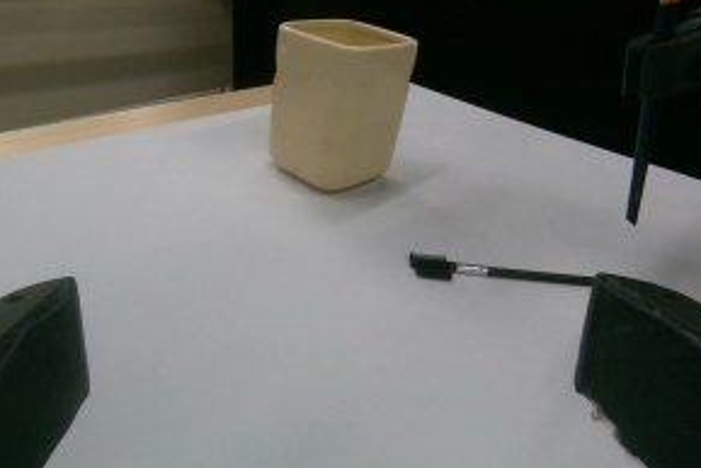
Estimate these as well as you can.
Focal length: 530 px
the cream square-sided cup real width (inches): 4.0
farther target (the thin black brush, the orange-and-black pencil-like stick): thin black brush
